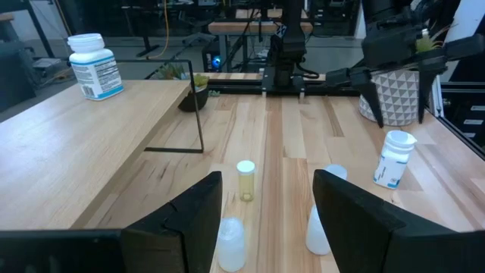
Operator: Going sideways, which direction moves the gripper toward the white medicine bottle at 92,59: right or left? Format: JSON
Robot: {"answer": "left"}
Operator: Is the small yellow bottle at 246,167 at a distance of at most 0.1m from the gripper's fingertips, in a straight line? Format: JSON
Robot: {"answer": false}
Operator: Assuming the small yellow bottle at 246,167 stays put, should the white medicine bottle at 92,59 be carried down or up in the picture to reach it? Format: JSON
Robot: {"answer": "down"}
